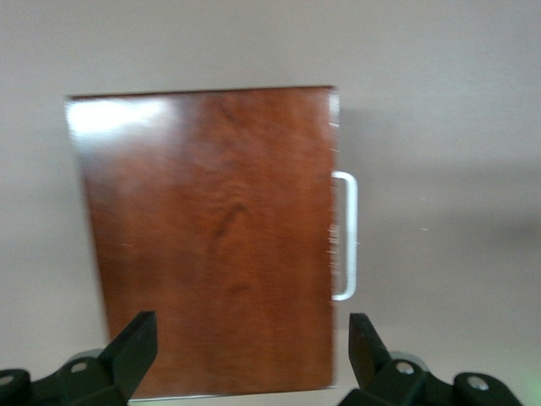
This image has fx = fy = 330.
What's the depth of the surface at (374, 320) in this frame, in meters? The surface at (374, 320) is at a depth of 0.609 meters.
What's the depth of the surface at (417, 19) in this frame, in meters? The surface at (417, 19) is at a depth of 0.504 meters.
What's the depth of the surface at (323, 119) in this frame, in meters? The surface at (323, 119) is at a depth of 0.322 meters.
